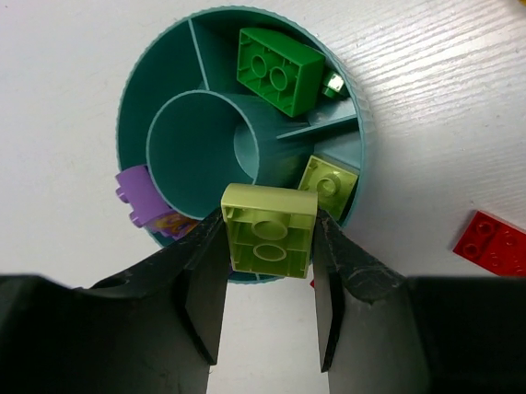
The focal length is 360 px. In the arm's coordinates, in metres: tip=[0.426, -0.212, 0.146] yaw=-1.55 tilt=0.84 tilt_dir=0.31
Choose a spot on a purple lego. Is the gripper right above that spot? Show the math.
Purple lego: at (137, 191)
Where the gripper would land: (272, 217)
Gap right in the image ≈ -0.076 m
Gap up in the image ≈ 0.007 m
Image right, in the arm's axes = (cos(yaw), sin(yaw)) = (cos(-1.55), sin(-1.55)) = (0.021, -1.000)
Image up, in the arm's axes = (-sin(yaw), cos(yaw)) = (1.000, 0.021)
Move = gap right · image right + gap up · image up = -0.076 · (0.021, -1.000) + 0.007 · (1.000, 0.021) = (0.005, 0.076) m
Goal = tip + move = (0.426, -0.212) + (0.005, 0.076) = (0.431, -0.136) m
Distance to move = √(0.005² + 0.076²) = 0.076 m
Lined up (within 0.02 m)? 0.076 ≥ 0.02, so no
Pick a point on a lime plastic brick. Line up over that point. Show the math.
Lime plastic brick: at (270, 219)
Where the gripper would land: (272, 217)
Gap right in the image ≈ 0.006 m
Gap up in the image ≈ 0.004 m
Image right, in the arm's axes = (cos(yaw), sin(yaw)) = (cos(-1.55), sin(-1.55)) = (0.021, -1.000)
Image up, in the arm's axes = (-sin(yaw), cos(yaw)) = (1.000, 0.021)
Move = gap right · image right + gap up · image up = 0.006 · (0.021, -1.000) + 0.004 · (1.000, 0.021) = (0.004, -0.006) m
Goal = tip + move = (0.426, -0.212) + (0.004, -0.006) = (0.430, -0.218) m
Distance to move = √(0.004² + (-0.006)²) = 0.007 m
Lined up before the move (within 0.02 m)? 0.007 < 0.02, so yes
